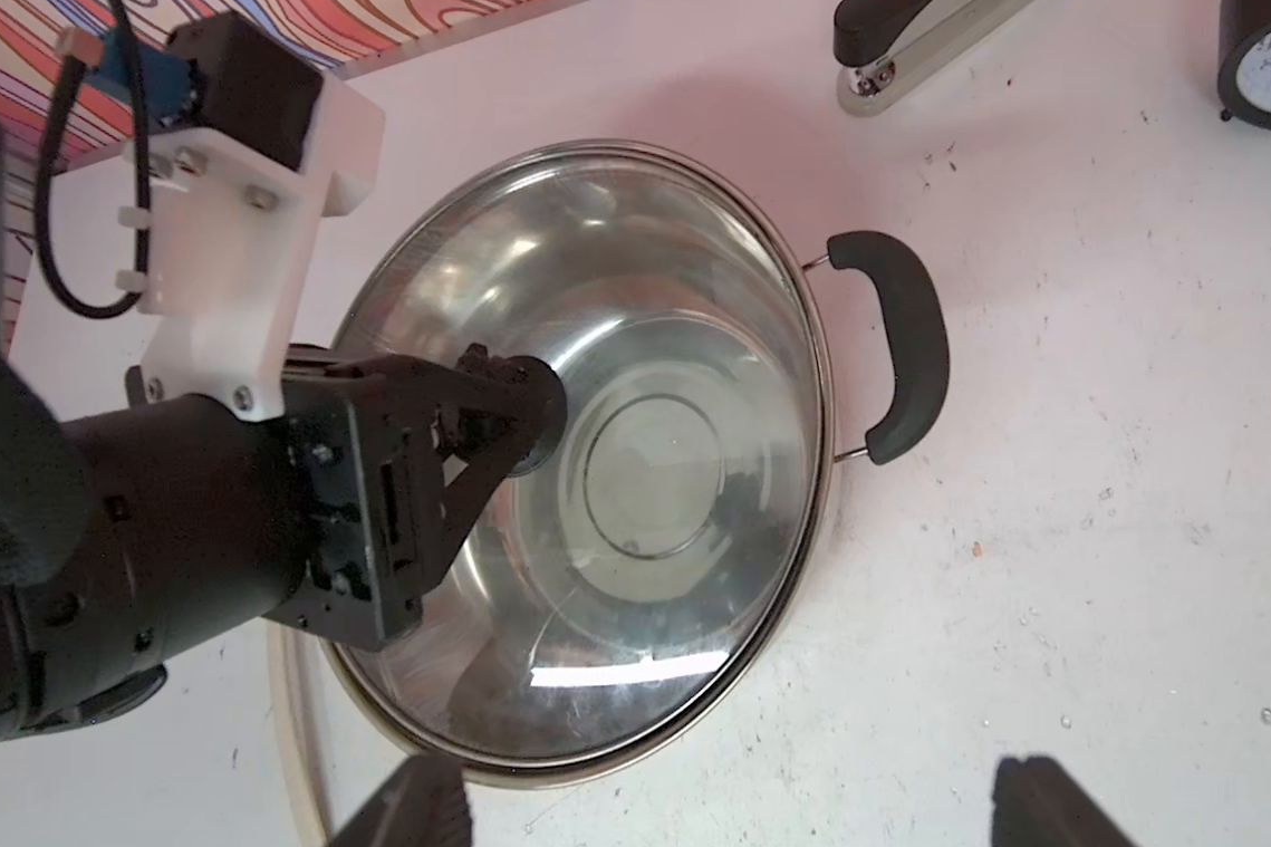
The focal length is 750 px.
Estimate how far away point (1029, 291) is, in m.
0.392
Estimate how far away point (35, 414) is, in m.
0.138
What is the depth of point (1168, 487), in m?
0.346
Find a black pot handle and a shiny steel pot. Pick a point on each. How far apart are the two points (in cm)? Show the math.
Black pot handle: pixel (902, 284), depth: about 28.9 cm
Shiny steel pot: pixel (596, 260), depth: about 40.8 cm
Offset in the image plane: about 14.3 cm
Depth offset = 40.8 - 28.9 = 11.9 cm
Distance = sqrt(offset in the image plane^2 + depth offset^2) = sqrt(14.3^2 + 11.9^2) = 18.6 cm
